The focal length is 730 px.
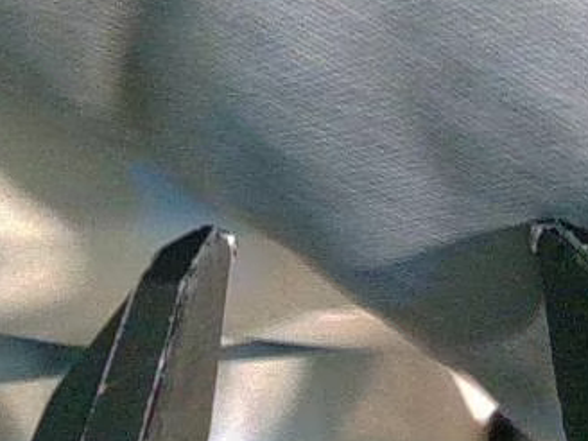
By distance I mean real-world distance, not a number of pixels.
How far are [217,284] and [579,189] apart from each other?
4.9cm

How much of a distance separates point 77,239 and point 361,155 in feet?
0.455

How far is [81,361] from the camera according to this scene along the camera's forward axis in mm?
81

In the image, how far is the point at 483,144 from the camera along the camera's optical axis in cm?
9.5

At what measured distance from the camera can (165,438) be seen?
78 millimetres

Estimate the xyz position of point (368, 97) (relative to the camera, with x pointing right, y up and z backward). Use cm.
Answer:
(1.0, 1.7, -9.6)

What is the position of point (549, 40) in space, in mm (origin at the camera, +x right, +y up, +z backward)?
(32, 23, -88)

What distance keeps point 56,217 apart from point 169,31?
0.129 meters

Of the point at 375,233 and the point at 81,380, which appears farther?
the point at 375,233

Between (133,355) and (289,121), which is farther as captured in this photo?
(289,121)

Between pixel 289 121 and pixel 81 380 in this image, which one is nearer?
pixel 81 380

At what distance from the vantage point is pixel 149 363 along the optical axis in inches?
3.11

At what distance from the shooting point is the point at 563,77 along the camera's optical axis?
0.291 feet

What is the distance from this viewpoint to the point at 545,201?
0.097m

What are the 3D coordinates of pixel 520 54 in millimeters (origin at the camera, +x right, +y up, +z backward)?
(29, 21, -89)

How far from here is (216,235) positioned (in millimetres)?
94

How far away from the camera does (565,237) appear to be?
92 millimetres

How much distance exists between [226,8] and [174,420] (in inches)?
2.04

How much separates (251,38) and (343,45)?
12mm

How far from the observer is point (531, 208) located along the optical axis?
98mm
